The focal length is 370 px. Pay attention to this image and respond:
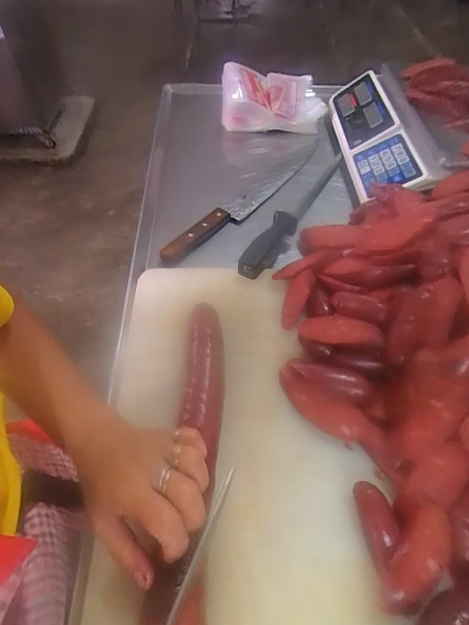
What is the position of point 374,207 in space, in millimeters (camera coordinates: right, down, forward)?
(210, -157, 550)

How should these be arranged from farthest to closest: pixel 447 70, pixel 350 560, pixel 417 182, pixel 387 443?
1. pixel 447 70
2. pixel 417 182
3. pixel 387 443
4. pixel 350 560

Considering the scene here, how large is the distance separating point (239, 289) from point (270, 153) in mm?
367

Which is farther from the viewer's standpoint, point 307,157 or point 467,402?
point 307,157

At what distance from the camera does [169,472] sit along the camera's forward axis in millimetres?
269

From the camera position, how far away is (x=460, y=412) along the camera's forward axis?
323 millimetres

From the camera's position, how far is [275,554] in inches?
12.11

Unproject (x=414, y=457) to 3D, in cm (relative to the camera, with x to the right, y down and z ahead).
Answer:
(16.3, 13.2, 33.2)

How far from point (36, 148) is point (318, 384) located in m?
2.242

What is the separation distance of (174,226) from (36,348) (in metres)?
0.509

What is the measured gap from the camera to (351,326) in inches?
15.12

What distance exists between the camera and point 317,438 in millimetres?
359

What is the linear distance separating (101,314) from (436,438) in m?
1.377

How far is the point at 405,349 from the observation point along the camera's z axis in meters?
0.357

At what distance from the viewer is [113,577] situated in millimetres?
294

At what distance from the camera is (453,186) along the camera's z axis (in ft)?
1.653

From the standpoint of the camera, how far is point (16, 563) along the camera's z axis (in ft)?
0.657

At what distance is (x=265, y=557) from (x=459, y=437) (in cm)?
19.6

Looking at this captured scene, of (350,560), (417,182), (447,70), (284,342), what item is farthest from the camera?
(447,70)

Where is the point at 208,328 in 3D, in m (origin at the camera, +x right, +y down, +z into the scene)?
(-0.027, 0.017, 0.386)

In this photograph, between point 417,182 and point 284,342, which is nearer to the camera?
point 284,342

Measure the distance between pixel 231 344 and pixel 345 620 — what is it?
0.849ft

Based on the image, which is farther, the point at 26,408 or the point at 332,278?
the point at 332,278
